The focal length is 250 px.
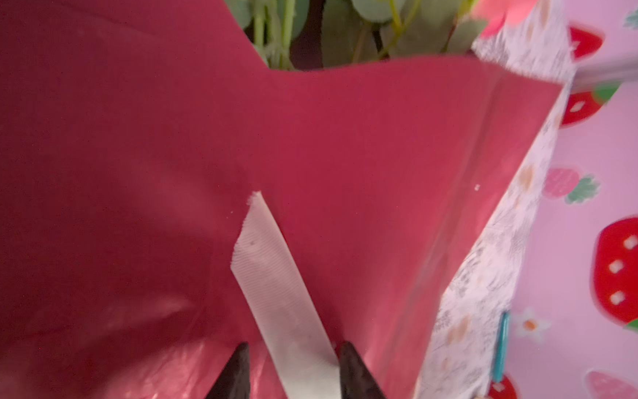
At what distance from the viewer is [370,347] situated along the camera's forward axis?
114 millimetres

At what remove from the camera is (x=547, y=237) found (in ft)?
1.82

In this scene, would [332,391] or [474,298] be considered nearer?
[332,391]

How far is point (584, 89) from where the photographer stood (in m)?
0.57

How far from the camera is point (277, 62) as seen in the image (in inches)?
3.96

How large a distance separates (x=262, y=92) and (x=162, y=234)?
57 millimetres

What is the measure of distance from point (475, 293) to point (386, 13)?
377 millimetres

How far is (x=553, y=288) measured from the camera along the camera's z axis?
0.53 m

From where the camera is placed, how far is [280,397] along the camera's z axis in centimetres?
9.8

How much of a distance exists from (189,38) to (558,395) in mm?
755

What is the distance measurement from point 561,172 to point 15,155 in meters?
0.78

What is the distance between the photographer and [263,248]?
90 mm

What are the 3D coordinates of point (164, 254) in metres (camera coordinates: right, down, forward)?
(-0.052, 0.017, 0.076)

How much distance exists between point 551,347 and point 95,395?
72.1 cm

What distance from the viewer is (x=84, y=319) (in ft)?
0.22

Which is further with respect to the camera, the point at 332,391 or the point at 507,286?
the point at 507,286

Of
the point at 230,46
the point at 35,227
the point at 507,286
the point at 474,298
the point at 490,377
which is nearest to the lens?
the point at 35,227

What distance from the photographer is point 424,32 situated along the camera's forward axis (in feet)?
0.49

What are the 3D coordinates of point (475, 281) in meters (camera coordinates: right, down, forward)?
(0.216, 0.109, 0.358)

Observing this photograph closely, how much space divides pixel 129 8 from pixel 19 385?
0.10 meters

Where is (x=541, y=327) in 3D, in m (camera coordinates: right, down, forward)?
(0.448, 0.245, 0.528)

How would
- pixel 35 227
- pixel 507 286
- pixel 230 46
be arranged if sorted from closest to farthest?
pixel 35 227 → pixel 230 46 → pixel 507 286
